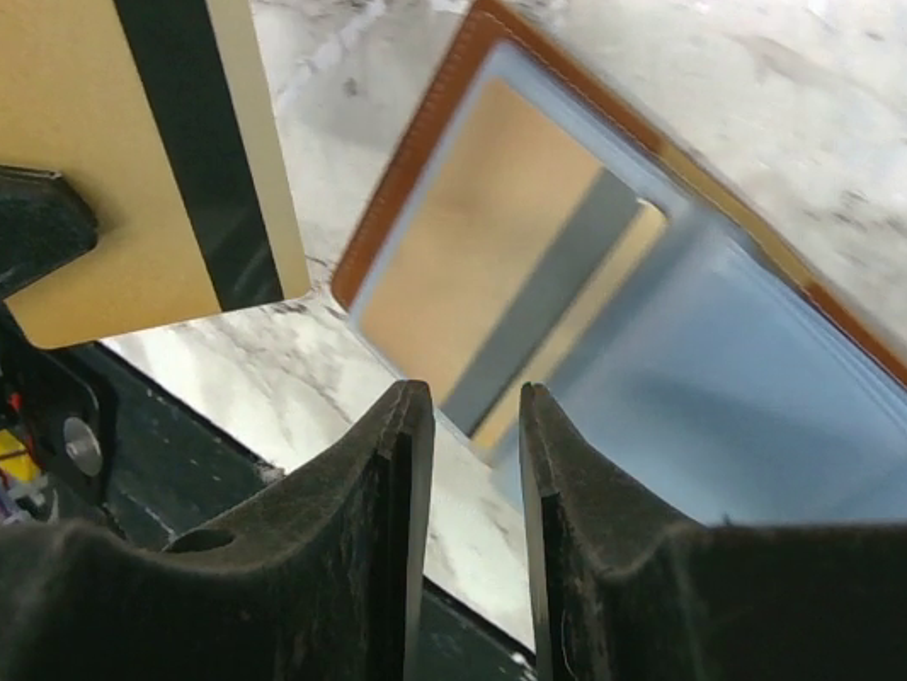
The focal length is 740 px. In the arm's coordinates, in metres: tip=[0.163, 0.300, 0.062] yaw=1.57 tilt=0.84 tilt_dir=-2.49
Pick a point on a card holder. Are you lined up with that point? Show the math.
Card holder: at (708, 360)
Spot straight below the gripper: (567, 349)
Gap right in the picture ≈ 0.035 m
Gap up in the picture ≈ 0.003 m
Picture right, in the arm's axes = (cos(yaw), sin(yaw)) = (cos(1.57), sin(1.57)) = (0.001, 1.000)
Picture up, in the arm's axes = (-sin(yaw), cos(yaw)) = (-1.000, 0.001)
Move = gap right × picture right + gap up × picture up = 0.035 × (0.001, 1.000) + 0.003 × (-1.000, 0.001) = (-0.003, 0.035) m
Target = tip + move = (0.163, 0.300) + (-0.003, 0.035) = (0.160, 0.335) m
Length of the move = √((-0.003)² + 0.035²) = 0.035 m
Lined up (within 0.02 m)? 0.035 ≥ 0.02, so no
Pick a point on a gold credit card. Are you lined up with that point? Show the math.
Gold credit card: at (36, 14)
Spot straight below the gripper: (567, 349)
Gap right in the picture ≈ -0.033 m
Gap up in the picture ≈ 0.069 m
Picture right, in the arm's axes = (cos(yaw), sin(yaw)) = (cos(1.57), sin(1.57)) = (0.001, 1.000)
Picture up, in the arm's axes = (-sin(yaw), cos(yaw)) = (-1.000, 0.001)
Move = gap right × picture right + gap up × picture up = -0.033 × (0.001, 1.000) + 0.069 × (-1.000, 0.001) = (-0.069, -0.033) m
Target = tip + move = (0.163, 0.300) + (-0.069, -0.033) = (0.094, 0.267) m
Length of the move = √((-0.069)² + (-0.033)²) = 0.076 m
Lined up (within 0.02 m)? 0.076 ≥ 0.02, so no
